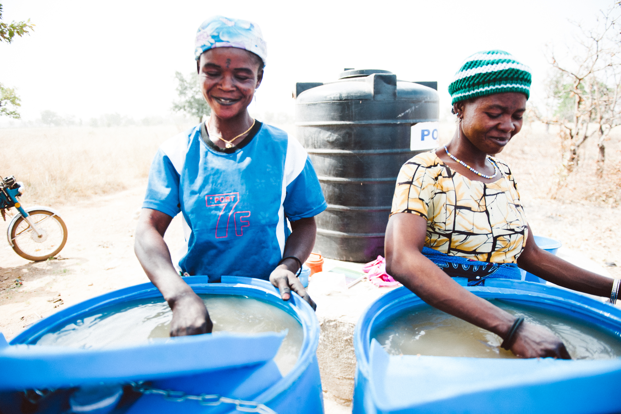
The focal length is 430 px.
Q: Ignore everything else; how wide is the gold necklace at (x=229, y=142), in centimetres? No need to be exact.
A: Best guess: 14 centimetres.
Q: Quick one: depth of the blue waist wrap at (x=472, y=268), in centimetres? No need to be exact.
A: Looks like 130 centimetres.
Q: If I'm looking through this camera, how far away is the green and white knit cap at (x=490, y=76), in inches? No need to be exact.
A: 48 inches, roughly.
